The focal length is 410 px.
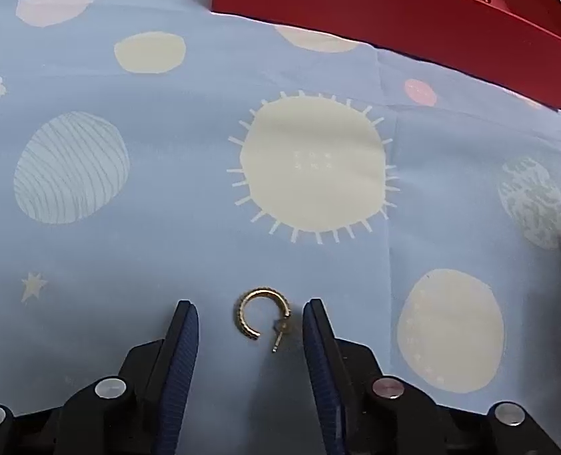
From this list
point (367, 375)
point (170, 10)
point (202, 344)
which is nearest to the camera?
point (367, 375)

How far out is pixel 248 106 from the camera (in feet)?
0.523

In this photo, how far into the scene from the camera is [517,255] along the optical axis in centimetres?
16.4

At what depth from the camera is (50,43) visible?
0.168 metres

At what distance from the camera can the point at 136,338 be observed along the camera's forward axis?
0.394ft

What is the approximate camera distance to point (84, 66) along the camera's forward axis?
0.165m

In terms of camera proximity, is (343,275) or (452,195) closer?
(343,275)

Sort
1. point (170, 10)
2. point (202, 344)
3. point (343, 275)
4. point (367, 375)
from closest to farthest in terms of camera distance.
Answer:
1. point (367, 375)
2. point (202, 344)
3. point (343, 275)
4. point (170, 10)

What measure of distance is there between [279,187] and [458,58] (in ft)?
0.465

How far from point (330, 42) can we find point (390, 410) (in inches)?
7.30

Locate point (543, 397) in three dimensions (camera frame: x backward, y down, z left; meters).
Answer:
(-0.136, 0.072, -0.111)

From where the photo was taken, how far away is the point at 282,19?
0.653ft

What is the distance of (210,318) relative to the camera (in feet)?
0.420

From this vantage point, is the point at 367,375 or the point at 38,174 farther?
the point at 38,174

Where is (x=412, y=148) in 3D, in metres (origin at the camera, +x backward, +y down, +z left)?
(-0.173, -0.035, -0.059)

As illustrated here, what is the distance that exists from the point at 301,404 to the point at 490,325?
8.3cm

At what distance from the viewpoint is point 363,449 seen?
0.069m

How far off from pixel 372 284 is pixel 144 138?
10.3cm

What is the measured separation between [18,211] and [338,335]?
4.81 inches

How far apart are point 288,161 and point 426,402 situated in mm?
109

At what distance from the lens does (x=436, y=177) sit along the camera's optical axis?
6.83 inches

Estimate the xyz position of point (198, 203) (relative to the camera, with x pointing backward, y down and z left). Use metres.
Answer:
(-0.145, -0.009, 0.029)

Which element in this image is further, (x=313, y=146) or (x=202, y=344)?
(x=313, y=146)
